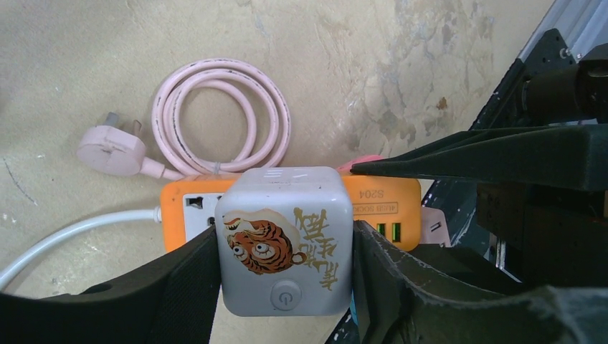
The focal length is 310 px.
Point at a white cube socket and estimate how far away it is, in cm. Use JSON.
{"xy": [284, 211], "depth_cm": 11.7}
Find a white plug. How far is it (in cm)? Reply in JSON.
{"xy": [110, 150], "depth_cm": 18.4}
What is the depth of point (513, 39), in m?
0.378
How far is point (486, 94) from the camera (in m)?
0.362
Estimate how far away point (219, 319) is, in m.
0.250
